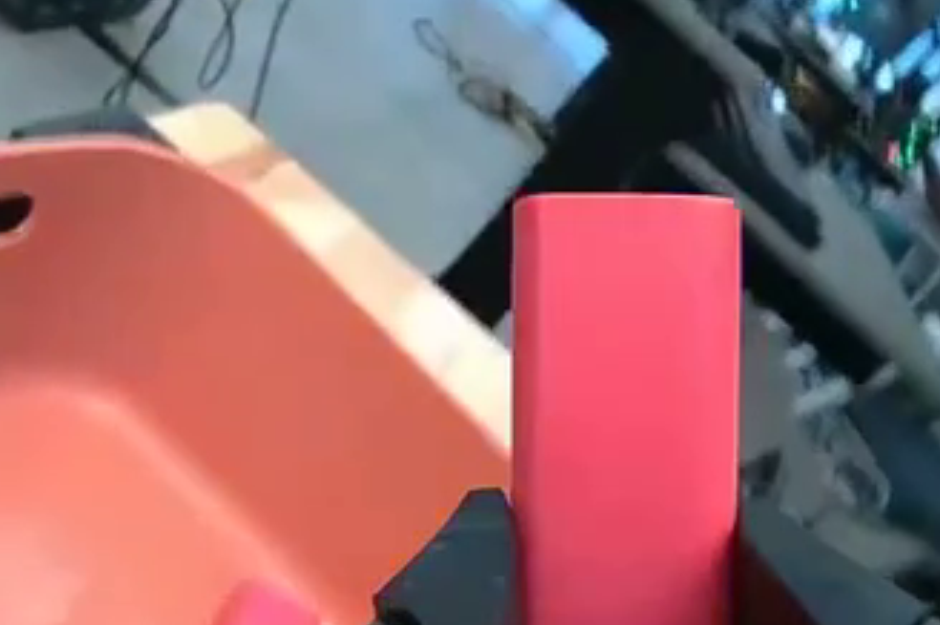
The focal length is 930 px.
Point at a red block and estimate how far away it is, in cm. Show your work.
Position in the image: (620, 511)
Opposite edges: (516, 544), (731, 546)
Size in the image = √((731 - 516)² + (546 - 544)²) = 215 px
Actual size ≈ 2.2 cm
Depth = focal length × actual size / size in the image = 930 × 2.2 / 215 = 9.5 cm
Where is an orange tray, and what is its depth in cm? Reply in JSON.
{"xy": [41, 465], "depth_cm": 24.4}
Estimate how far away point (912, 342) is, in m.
0.945
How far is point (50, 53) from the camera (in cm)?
194.5
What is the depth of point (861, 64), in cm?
307.8
